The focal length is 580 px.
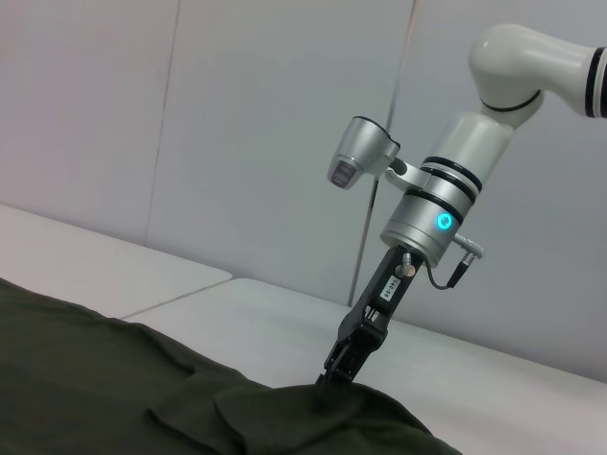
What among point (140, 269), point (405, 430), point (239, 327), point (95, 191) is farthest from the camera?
point (95, 191)

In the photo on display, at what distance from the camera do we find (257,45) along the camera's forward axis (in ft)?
2.816

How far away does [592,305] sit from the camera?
2.481ft

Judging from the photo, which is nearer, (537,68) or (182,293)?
(537,68)

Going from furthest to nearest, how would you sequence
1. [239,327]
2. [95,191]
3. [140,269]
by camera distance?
[95,191], [140,269], [239,327]

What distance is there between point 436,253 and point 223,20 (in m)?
0.550

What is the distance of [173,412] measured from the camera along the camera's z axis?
46.4cm

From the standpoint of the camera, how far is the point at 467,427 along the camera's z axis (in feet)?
1.825

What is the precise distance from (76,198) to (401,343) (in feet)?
1.971

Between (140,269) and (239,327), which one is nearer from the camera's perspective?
(239,327)

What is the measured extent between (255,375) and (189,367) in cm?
7.4

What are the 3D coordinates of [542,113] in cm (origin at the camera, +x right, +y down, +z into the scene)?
(30.0, -14.4, 74.8)

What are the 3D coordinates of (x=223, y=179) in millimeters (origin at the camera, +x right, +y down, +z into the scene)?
(-124, -74, 905)

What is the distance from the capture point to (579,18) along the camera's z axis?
72.1 centimetres

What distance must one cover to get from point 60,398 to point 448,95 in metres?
0.586

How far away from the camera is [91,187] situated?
3.230 ft

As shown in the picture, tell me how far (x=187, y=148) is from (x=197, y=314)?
12.43 inches

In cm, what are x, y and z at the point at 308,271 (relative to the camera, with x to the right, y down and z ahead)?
(0.8, 6.6, 87.7)

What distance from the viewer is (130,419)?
0.445m

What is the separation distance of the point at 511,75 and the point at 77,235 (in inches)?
28.09

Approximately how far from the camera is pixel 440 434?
1.748 ft

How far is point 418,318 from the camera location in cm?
83.2

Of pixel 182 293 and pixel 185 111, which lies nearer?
pixel 182 293
